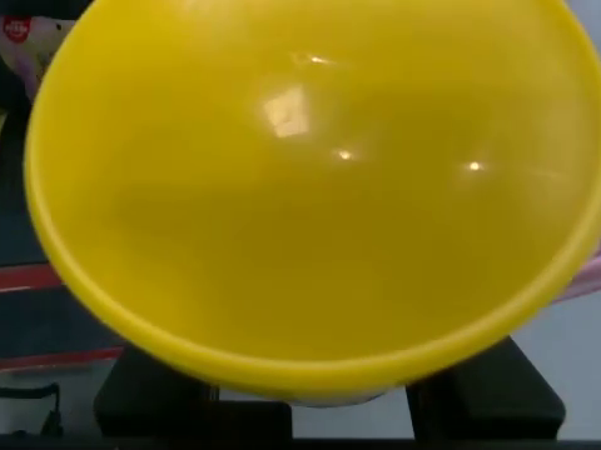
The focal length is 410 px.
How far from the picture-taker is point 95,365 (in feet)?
3.191

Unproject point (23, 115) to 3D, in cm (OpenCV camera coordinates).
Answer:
(-46.7, -18.5, 65.9)

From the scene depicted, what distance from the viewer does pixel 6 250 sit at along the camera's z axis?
1.879 feet

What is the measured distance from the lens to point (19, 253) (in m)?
0.573

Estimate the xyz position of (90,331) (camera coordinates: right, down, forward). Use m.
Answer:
(-0.477, 0.244, 0.901)

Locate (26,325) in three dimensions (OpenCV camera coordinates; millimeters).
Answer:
(-622, 230, 889)

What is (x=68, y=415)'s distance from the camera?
0.927m

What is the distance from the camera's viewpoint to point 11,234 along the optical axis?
1.913ft

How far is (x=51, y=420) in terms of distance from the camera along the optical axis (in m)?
0.911

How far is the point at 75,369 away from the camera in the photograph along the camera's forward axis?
0.966 m

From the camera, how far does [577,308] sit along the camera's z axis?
1.177 metres

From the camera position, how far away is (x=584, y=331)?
1159mm
